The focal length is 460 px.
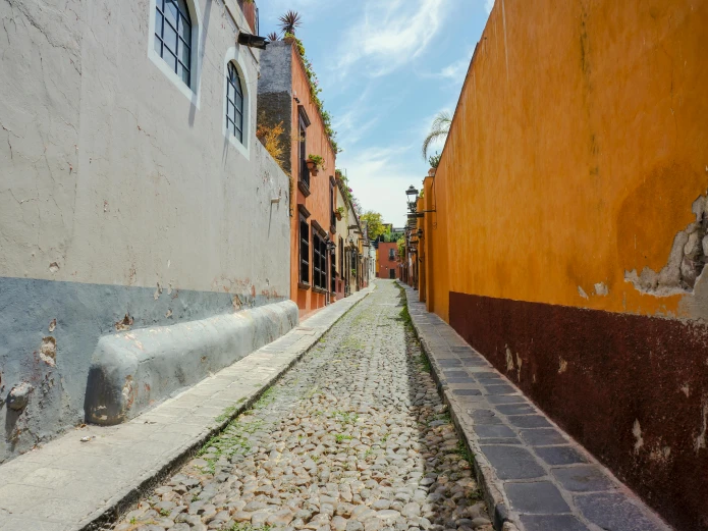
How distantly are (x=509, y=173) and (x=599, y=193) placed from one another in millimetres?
2176

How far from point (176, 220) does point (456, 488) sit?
3.78 meters

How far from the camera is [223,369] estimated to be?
566 centimetres

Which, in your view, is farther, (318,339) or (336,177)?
(336,177)

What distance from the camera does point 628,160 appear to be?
7.72 feet

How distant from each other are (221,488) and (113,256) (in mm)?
2091

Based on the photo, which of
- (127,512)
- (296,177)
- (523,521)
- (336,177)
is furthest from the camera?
(336,177)

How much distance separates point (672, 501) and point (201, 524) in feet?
7.45

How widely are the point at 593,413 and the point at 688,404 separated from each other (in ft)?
3.16

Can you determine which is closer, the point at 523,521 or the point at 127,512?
the point at 523,521

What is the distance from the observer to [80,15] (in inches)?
133

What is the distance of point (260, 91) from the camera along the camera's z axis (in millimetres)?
10924

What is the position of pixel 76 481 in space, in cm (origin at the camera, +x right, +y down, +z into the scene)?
(-157, 123, 260)

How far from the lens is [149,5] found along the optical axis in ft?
14.2

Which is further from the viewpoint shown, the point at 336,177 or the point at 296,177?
the point at 336,177

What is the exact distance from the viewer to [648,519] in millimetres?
2050

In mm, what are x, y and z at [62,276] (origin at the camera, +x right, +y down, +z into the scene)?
(-2033, 78, 3202)

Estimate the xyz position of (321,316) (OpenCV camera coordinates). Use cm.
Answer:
(-89, 140, 1252)

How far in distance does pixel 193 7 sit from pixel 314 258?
9.14m

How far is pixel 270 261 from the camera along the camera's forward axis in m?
8.71

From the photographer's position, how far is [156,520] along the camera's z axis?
97.1 inches

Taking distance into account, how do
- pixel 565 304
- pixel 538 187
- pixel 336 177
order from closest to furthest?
pixel 565 304 < pixel 538 187 < pixel 336 177

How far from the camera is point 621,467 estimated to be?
2411mm
